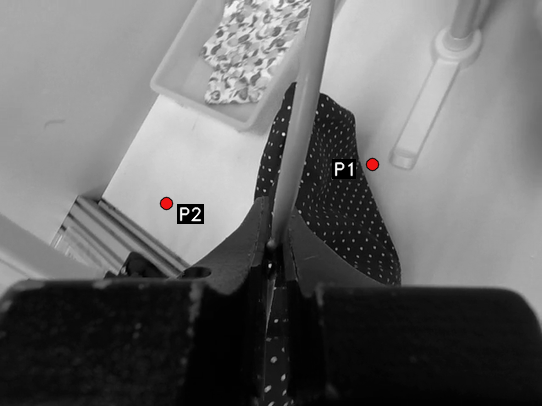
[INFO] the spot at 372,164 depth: 48.2 centimetres
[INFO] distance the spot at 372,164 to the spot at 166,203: 35.5 centimetres
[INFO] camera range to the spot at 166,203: 59.1 centimetres
